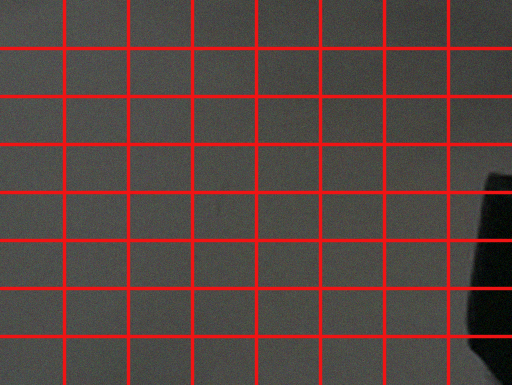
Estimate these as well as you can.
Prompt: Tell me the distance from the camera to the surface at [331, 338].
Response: The depth is 20.6 centimeters.

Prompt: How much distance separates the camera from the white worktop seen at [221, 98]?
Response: Close to 26.5 centimeters.

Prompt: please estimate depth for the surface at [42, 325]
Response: Looks like 18.1 centimeters.

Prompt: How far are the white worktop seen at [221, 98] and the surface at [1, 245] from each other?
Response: Roughly 10.2 centimeters in a straight line.

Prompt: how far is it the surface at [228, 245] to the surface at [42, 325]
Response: ~6.0 centimeters

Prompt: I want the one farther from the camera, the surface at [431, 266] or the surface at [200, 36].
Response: The surface at [200, 36] is farther.

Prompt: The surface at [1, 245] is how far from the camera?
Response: Somewhere near 19.3 centimeters.

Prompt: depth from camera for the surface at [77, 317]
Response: 18.5 centimeters or so.

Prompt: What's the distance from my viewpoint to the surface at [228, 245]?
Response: It's about 21.8 centimeters away.

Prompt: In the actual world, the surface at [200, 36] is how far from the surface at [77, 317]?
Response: Around 14.0 centimeters.

